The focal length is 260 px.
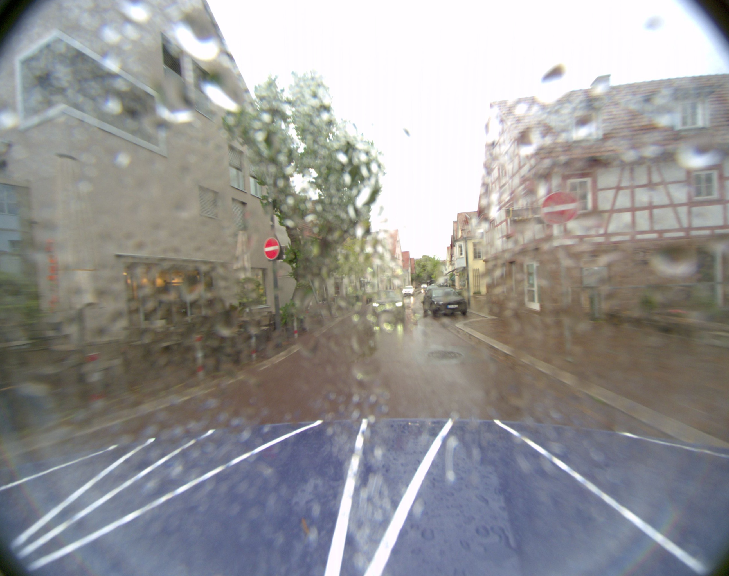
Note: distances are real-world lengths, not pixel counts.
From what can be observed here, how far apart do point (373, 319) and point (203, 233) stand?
9.18m

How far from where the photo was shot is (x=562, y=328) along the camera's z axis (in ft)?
30.3

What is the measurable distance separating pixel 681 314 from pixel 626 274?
2.21 meters

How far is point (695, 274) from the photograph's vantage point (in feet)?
32.3

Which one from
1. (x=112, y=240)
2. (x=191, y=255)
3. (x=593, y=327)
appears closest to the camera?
(x=593, y=327)

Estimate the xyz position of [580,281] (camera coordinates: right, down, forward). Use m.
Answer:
(7.73, -0.33, 9.23)

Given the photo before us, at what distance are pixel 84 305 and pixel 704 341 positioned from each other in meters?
12.3

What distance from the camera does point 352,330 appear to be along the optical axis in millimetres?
10321

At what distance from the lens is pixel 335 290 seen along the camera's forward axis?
2657 cm

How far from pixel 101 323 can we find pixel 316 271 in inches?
321

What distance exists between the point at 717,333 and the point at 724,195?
7.39 m

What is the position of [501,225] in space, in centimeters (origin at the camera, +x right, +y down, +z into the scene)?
(758, -366, 1435)

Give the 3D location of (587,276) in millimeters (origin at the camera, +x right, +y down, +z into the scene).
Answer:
(7971, -520, 9186)

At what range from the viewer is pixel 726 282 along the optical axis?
872 cm

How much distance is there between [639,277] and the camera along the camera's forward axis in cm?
898

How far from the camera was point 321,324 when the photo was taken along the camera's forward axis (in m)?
12.0

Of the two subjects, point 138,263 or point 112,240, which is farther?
point 138,263

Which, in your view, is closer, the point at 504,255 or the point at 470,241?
the point at 504,255

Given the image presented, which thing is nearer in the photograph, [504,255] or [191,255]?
[191,255]

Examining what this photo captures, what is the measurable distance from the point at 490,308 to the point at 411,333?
10195 mm

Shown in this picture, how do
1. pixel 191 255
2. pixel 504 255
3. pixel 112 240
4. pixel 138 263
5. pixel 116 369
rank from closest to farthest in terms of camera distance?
pixel 116 369 → pixel 112 240 → pixel 138 263 → pixel 191 255 → pixel 504 255

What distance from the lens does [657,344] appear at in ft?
19.8

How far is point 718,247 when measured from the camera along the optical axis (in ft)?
28.4
